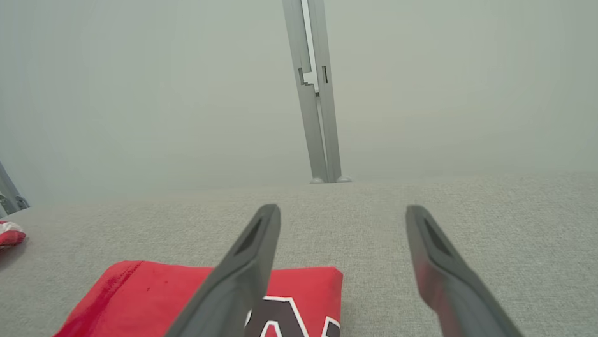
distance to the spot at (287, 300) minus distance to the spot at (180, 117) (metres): -0.598
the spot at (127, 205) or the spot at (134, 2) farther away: spot at (134, 2)
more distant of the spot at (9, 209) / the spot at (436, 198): spot at (9, 209)
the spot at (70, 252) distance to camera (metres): 0.400
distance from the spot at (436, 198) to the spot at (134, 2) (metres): 0.736
